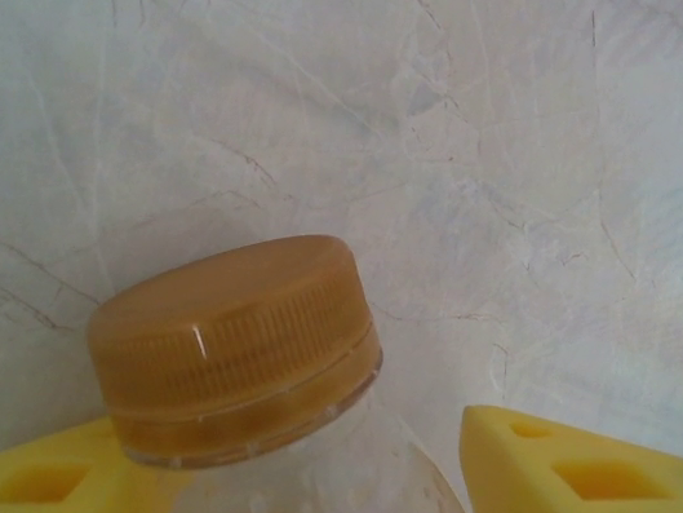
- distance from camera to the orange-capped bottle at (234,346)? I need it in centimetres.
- 6.2 cm.
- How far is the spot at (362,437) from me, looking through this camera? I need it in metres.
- 0.120 m.
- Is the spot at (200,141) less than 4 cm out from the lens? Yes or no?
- No.
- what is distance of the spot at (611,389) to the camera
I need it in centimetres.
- 18.9 cm.
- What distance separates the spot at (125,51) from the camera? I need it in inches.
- 3.1 in.
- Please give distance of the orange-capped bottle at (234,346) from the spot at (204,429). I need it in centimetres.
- 1.1 cm.
